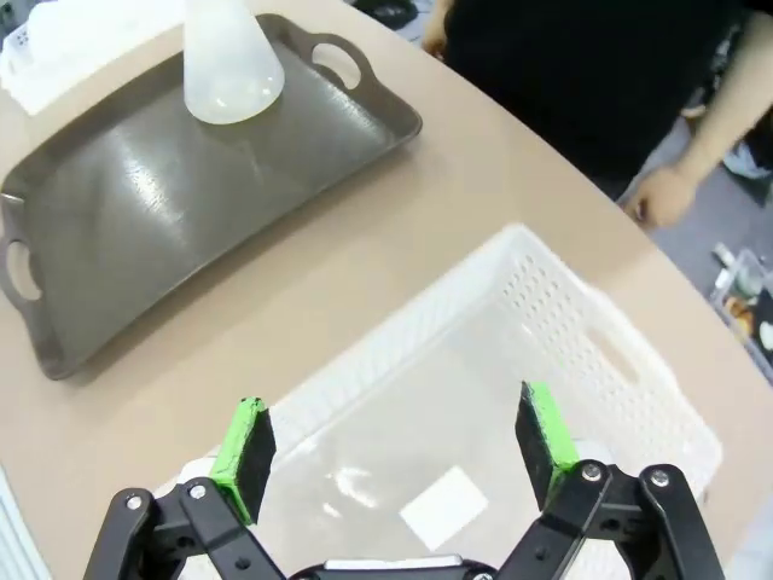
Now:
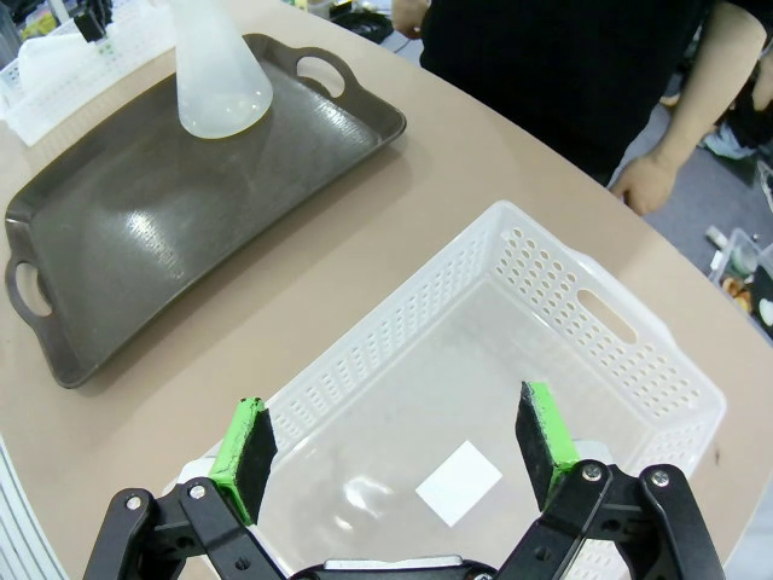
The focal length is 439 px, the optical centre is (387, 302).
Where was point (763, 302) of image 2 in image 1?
[764, 325]
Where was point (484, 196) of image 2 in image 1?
[498, 209]
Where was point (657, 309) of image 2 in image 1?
[663, 343]
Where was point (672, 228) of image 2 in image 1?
[679, 242]
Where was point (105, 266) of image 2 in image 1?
[99, 252]
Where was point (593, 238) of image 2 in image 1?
[606, 263]
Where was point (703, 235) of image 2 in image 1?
[710, 251]
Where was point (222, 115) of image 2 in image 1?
[230, 100]
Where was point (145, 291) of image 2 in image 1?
[138, 283]
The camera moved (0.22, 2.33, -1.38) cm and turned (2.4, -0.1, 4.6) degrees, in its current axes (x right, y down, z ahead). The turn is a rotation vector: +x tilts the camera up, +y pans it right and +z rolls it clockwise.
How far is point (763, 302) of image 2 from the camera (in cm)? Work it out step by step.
In image 1: (764, 325)
Lens distortion: too large to triangulate
Depth ≈ 117.1 cm
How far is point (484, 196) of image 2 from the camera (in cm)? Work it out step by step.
In image 1: (498, 209)
Lens distortion: small
Without the rotation = (498, 209) rotated by (-2.4, 0.1, -4.6) degrees = (491, 219)
Parallax in y = 219 − 196 = 23 px
Pixels from centre = 219 − 302 = -83 px
Depth = (focal length × move down − pixels from centre × move ahead) / parallax = (439 × 2.33 − (-83) × (-1.38)) / 23 = (1022.87 − 114.54) / 23 = 908.33 / 23 = 39.5 cm
